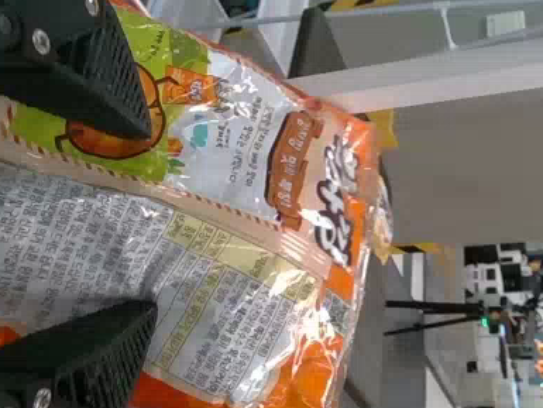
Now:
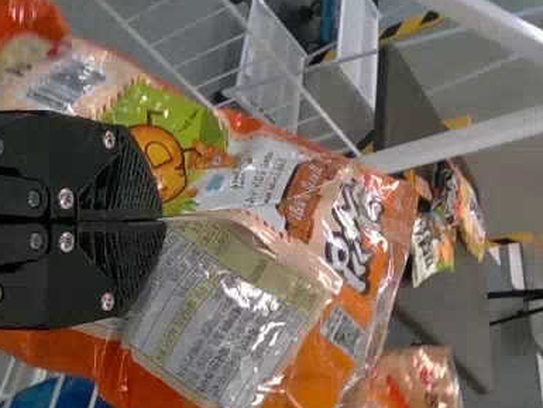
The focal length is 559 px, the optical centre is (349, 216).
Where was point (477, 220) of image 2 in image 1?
[385, 220]
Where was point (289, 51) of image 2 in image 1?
[209, 9]
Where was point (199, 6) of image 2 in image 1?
out of view
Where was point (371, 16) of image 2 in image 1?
out of view
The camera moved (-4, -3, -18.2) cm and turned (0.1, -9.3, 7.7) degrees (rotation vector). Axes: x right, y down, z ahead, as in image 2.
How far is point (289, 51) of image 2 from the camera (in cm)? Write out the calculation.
Same point in image 1: (209, 9)
Lens distortion: small
With the camera's turn undone = (209, 9) rotated by (-0.1, 9.3, -7.7) degrees = (277, 30)
Shift in y = 30 - 51 = -21 px
Pixels from centre = 30 - 216 = -186 px
Depth = (focal length * move down - pixels from centre * move ahead) / shift = (559 * (-3) - (-186) * (-18.2)) / (-21) = (-1677 - 3385.2) / (-21) = -5062.2 / (-21) = 241.1 cm
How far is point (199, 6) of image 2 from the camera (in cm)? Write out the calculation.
Same point in image 1: out of view, so can't triangulate
Depth by eye ~ 205.1 cm
